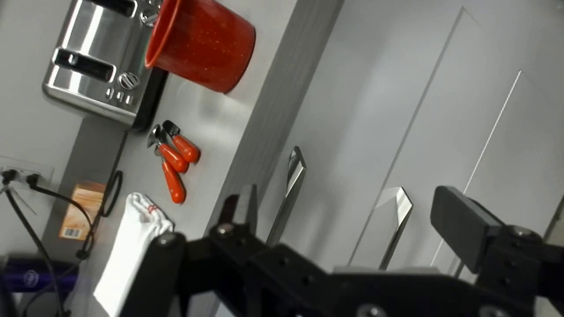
How far does the spot at pixel (35, 210) lie from the point of view of this shot?

About 84.0 centimeters.

How far does the spot at pixel (131, 107) lie from the point of view of this shot?

About 59.2 centimeters.

How far does the spot at pixel (85, 142) lie from the point of view of this shot?

About 84.7 centimeters.

